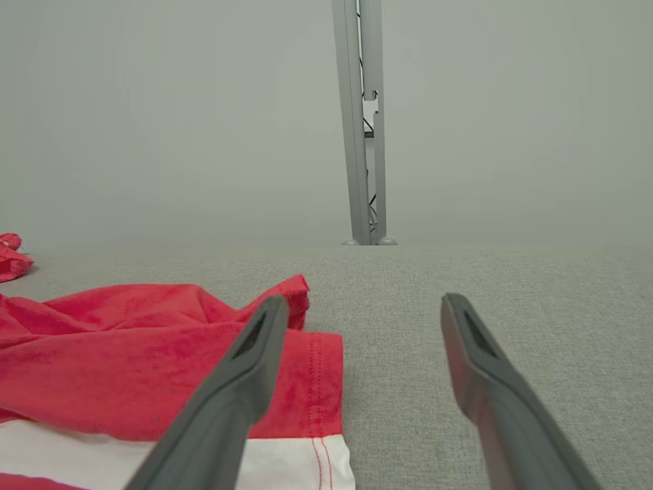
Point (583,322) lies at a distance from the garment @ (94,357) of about 32.5 cm.
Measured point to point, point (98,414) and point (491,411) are 20.3 cm apart.
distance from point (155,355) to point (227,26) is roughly 57.2 cm
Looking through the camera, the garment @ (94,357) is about 21.7 cm away.
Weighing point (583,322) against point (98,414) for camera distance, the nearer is point (98,414).
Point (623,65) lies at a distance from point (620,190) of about 19.3 cm.
